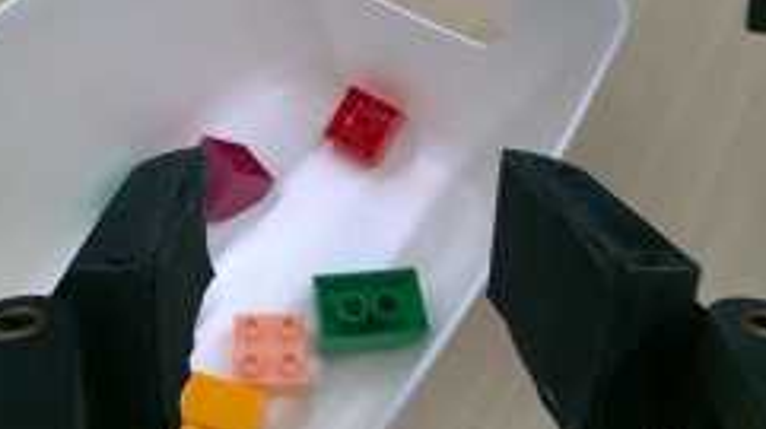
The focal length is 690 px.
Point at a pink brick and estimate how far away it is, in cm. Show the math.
Pixel: (274, 351)
Opposite edges: (233, 351), (306, 351)
Span in the image = 306 - 233 = 73 px
Physical span ≈ 3.1 cm
Depth = focal length * physical span / span in the image = 690 * 3.1 / 73 = 29.3 cm
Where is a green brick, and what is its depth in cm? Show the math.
Pixel: (373, 309)
Opposite edges: (316, 316), (423, 305)
Span in the image = sqrt((423 - 316)^2 + (316 - 305)^2) = 108 px
Physical span ≈ 4.9 cm
Depth = focal length * physical span / span in the image = 690 * 4.9 / 108 = 31.3 cm
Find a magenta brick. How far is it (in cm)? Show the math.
Pixel: (236, 176)
Opposite edges: (236, 145), (242, 211)
Span in the image = sqrt((242 - 236)^2 + (211 - 145)^2) = 66 px
Physical span ≈ 3.4 cm
Depth = focal length * physical span / span in the image = 690 * 3.4 / 66 = 35.5 cm
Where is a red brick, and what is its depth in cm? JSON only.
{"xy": [363, 125], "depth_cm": 36.8}
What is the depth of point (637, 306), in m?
0.06
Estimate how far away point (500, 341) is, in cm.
32.6
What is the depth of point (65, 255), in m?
0.33
